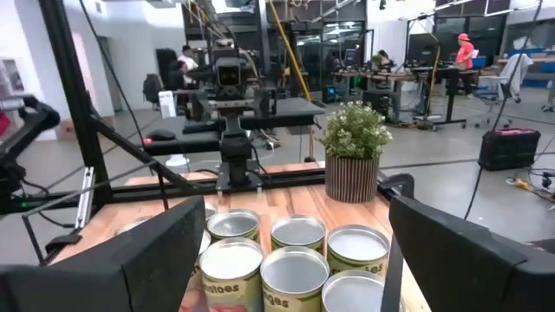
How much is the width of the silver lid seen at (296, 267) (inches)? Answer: 2.6 in
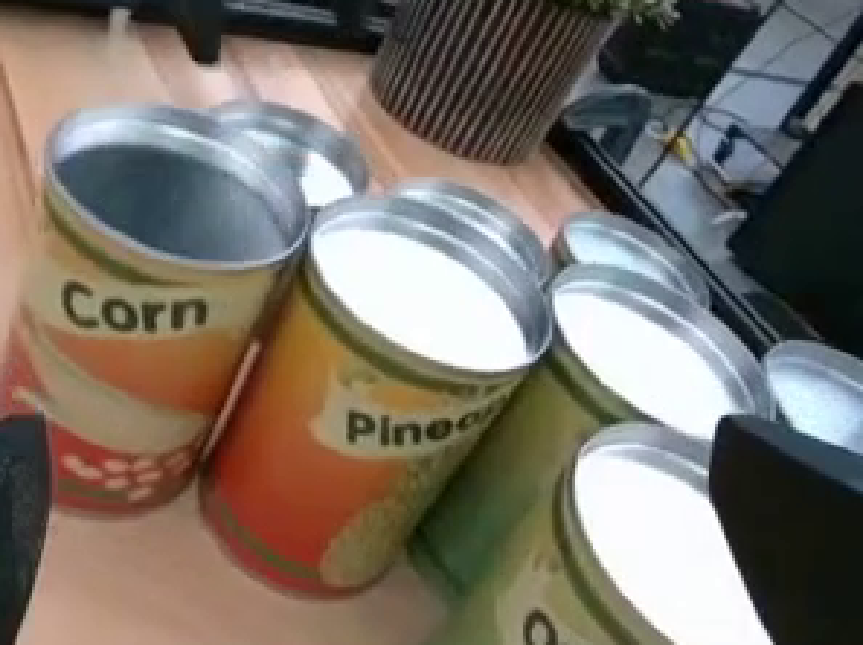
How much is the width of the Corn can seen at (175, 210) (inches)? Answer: 2.3 in
